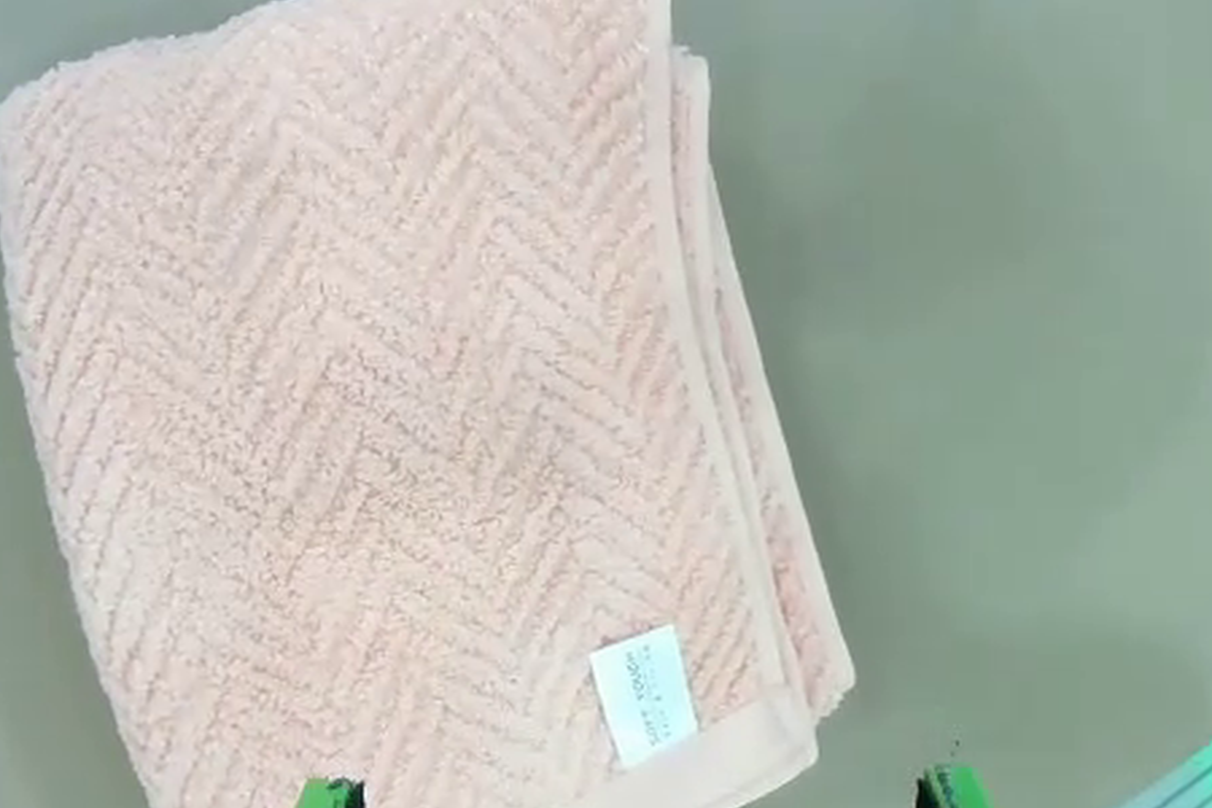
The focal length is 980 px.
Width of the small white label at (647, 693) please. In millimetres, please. around 26mm
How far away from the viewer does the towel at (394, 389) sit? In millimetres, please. around 240mm
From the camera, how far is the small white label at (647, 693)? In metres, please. around 0.275m
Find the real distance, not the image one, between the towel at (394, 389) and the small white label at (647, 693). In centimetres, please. around 11.0cm
